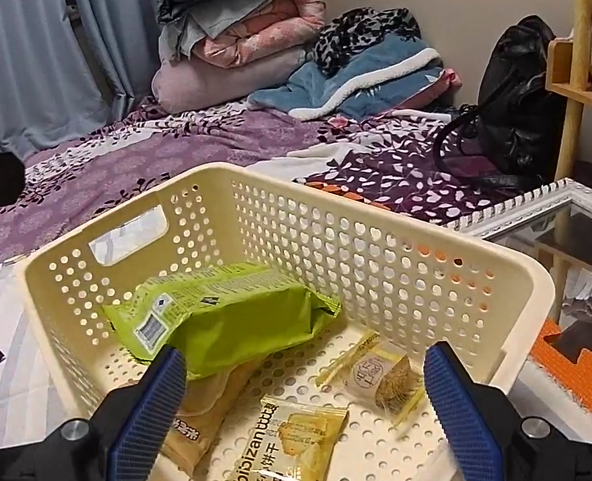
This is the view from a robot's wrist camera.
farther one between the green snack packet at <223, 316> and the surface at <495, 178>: surface at <495, 178>
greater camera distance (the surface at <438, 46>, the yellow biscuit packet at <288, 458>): surface at <438, 46>
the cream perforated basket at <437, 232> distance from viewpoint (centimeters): 19.8
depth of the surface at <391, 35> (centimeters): 106.7
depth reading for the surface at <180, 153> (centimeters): 98.1
